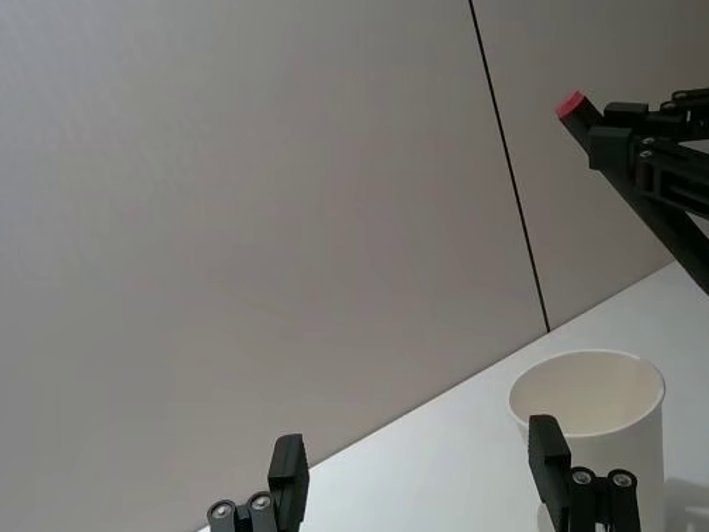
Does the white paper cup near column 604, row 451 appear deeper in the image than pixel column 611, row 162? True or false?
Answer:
True.
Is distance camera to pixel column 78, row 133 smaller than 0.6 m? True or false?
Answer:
True.
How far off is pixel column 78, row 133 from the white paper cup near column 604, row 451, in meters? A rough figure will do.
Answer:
0.40 m.
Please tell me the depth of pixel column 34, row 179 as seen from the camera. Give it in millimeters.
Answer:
401 mm.
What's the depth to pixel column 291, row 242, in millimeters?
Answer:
485 mm.
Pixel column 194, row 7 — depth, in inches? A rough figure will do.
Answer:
17 in.
